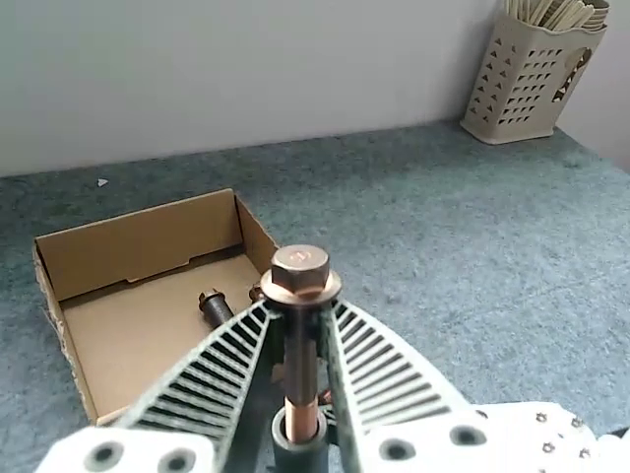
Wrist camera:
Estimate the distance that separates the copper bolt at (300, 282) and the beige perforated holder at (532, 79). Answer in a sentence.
A straight line from the copper bolt at (300, 282) to the beige perforated holder at (532, 79) would be 0.588 m long.

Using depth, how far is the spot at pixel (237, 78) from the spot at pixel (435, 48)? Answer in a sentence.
In the real scene, the spot at pixel (237, 78) and the spot at pixel (435, 48) are separated by 0.267 m, point to point.

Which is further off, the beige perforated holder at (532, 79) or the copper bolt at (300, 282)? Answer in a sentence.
When the beige perforated holder at (532, 79) and the copper bolt at (300, 282) are compared by camera distance, the farther is the beige perforated holder.

